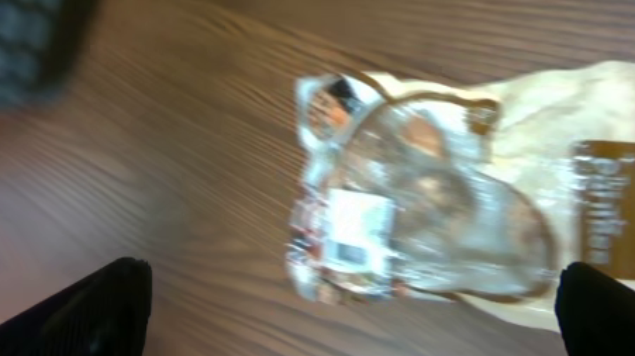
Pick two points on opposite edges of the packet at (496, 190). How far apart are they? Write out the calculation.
Physical size ≈ 13.7 cm
Edges: (494, 84), (499, 317)
Size in the image = sqrt((499 - 494)^2 + (317 - 84)^2) = 233 px
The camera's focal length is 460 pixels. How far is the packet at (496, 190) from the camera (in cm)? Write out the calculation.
Distance = focal length * physical size / size in the image = 460 * 13.7 / 233 = 27.0 cm
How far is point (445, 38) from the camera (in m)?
0.30
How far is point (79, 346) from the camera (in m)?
0.07
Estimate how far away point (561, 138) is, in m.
0.26
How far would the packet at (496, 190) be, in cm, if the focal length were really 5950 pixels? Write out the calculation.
Distance = focal length * physical size / size in the image = 5950 * 13.7 / 233 = 349.8 cm
